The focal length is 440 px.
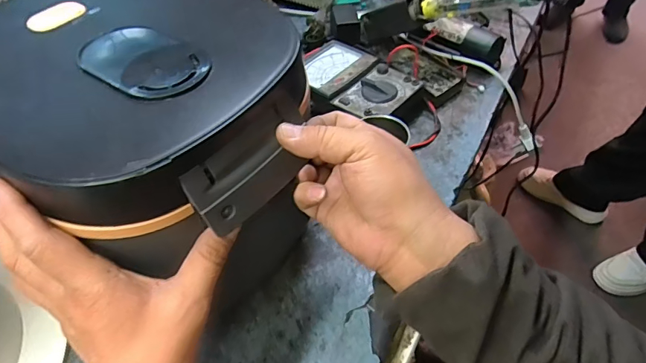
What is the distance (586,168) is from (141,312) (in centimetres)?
147.7

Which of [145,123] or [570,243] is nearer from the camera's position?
[145,123]

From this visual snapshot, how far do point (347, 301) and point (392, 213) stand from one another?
177 mm

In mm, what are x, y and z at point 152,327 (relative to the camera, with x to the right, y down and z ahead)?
(-105, 90, 267)

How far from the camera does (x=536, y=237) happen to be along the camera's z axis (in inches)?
56.24

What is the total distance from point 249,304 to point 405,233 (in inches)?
8.54

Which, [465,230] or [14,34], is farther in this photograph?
[14,34]

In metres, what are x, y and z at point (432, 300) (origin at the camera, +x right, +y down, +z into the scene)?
(0.070, 0.076, 0.279)

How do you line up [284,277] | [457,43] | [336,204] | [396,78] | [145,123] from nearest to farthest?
1. [145,123]
2. [336,204]
3. [284,277]
4. [396,78]
5. [457,43]

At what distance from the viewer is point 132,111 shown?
0.905ft

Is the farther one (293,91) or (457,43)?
(457,43)

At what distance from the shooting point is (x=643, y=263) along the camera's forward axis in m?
1.24

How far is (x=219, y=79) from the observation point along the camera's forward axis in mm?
297

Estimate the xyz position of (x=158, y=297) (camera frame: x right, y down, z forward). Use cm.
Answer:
(-10.4, 7.3, 27.5)

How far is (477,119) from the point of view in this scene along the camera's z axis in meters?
0.60

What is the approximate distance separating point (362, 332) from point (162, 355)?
202 millimetres

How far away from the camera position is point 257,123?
0.970 feet

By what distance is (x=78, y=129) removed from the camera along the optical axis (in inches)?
10.54

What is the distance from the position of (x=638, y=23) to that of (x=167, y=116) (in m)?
2.69

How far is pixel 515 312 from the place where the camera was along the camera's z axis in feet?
0.88

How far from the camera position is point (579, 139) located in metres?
1.64

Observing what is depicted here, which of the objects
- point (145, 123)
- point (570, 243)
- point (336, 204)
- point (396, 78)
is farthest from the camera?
point (570, 243)

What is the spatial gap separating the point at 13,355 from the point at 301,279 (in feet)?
0.88
